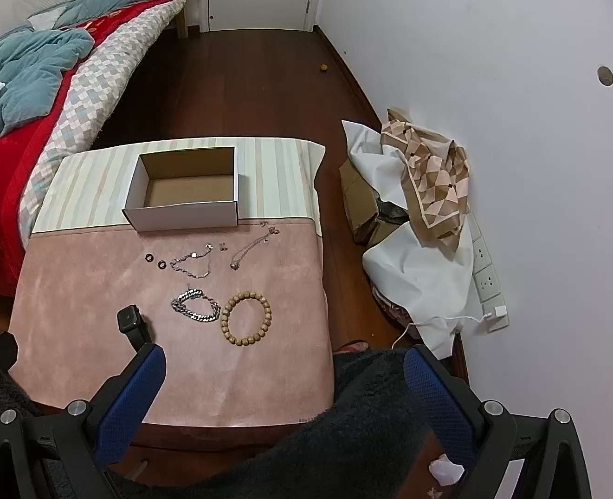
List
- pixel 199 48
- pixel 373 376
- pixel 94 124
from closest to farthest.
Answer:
1. pixel 373 376
2. pixel 94 124
3. pixel 199 48

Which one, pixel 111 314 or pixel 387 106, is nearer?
pixel 111 314

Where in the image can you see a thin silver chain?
[194,256]

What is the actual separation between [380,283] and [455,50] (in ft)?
2.63

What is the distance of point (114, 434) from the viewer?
0.178ft

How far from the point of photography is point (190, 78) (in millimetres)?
1356

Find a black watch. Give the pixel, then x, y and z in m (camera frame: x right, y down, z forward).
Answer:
[132, 319], at (-0.226, 0.091, 0.318)

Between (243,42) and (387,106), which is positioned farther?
(243,42)

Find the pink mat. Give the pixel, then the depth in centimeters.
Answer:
(77, 319), 33.5 centimeters

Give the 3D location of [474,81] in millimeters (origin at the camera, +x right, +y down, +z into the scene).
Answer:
(505, -497, 629)

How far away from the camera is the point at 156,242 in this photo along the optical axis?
1.378 feet

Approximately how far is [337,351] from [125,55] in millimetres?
1259

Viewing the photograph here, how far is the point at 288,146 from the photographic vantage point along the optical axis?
1.854ft

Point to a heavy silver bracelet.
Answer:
[196,306]

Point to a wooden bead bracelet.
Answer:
(246,318)

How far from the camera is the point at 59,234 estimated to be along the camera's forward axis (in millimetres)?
389

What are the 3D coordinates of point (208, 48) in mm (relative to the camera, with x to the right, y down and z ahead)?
(-653, -1442, 1575)

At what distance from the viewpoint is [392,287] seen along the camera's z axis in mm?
788

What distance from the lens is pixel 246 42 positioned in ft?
5.48

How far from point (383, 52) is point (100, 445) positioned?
1.48 metres

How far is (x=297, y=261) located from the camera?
0.45 metres

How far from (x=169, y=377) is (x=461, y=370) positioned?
0.87m

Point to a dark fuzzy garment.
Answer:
(332, 459)
